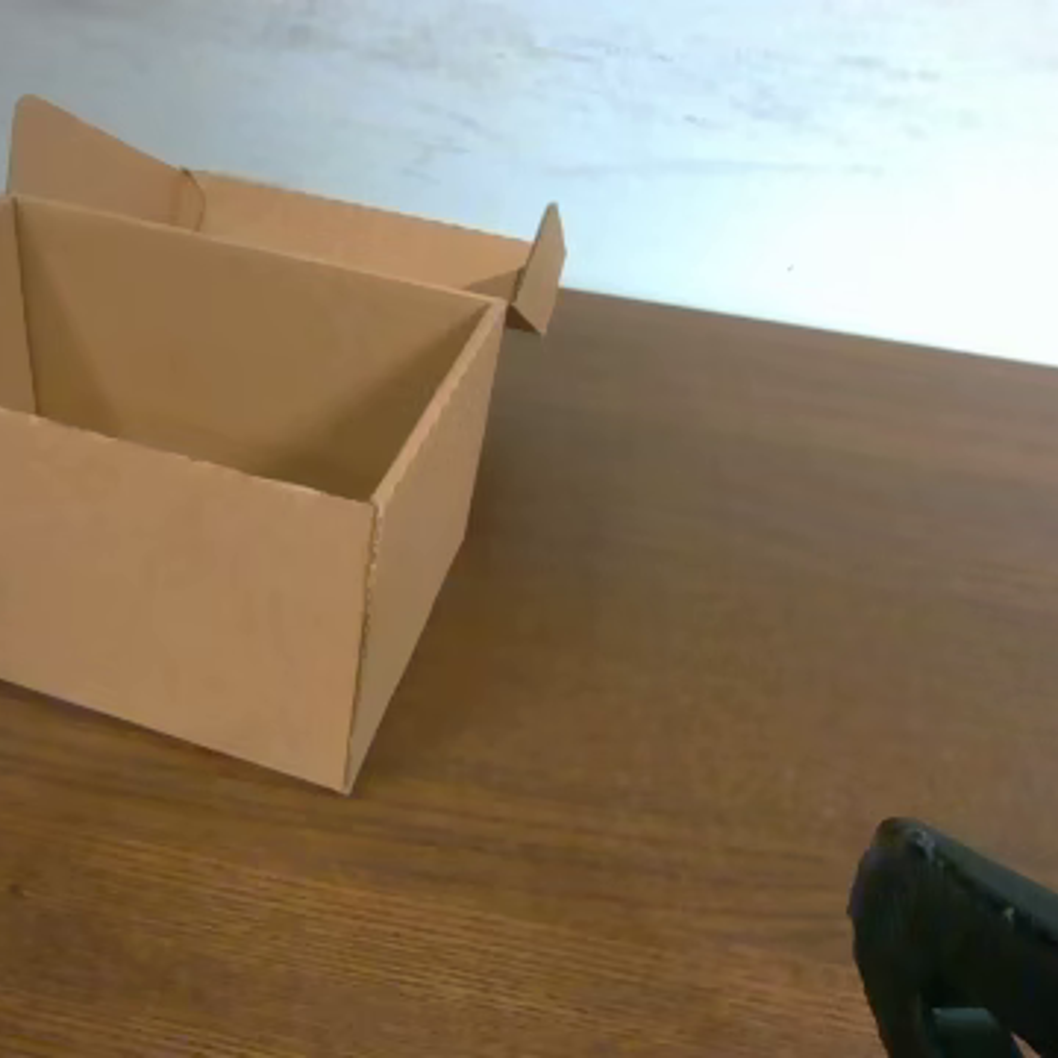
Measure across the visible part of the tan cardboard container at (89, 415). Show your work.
Real size ≈ 16.4 cm
Edges: (2, 678), (153, 224)
Size in the image = √((153 − 2)² + (678 − 224)²) = 478 px
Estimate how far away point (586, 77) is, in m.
0.520
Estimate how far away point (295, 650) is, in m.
0.245
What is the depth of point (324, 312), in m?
0.335
